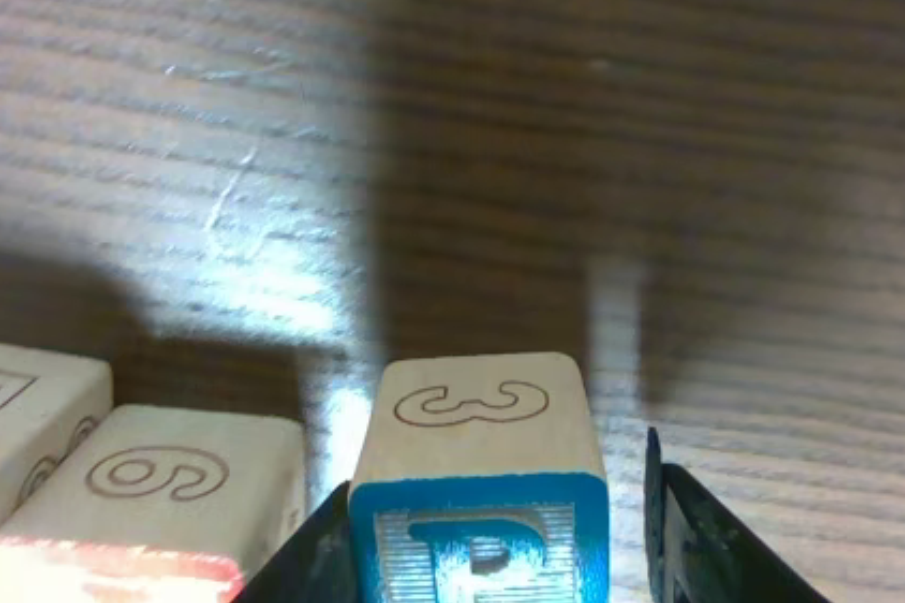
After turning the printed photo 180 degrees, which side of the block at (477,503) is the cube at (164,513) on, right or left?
Right.
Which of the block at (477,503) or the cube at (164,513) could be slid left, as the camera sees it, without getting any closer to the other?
The cube.
